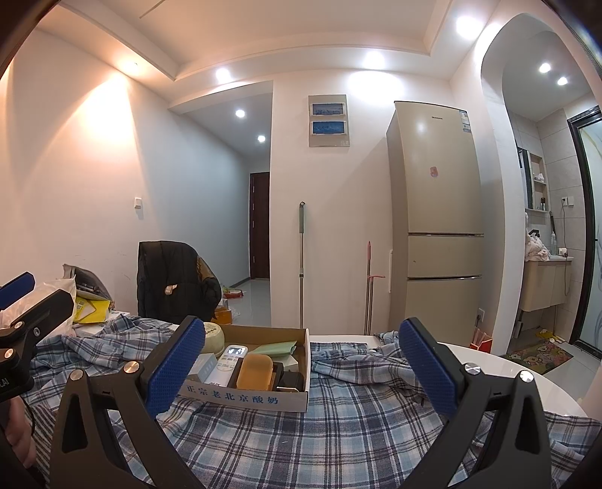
Prompt: For this image, determine the depth of the point at [242, 189].
Response: about 13.7 ft

Prompt: Is the point at [227, 438] farther from the camera than the point at [378, 169], or is it the other way around?
Response: the point at [378, 169]

Prompt: Looking at this photo, is the point at [419, 95] or the point at [245, 124] farther from where the picture was taken?
Response: the point at [245, 124]

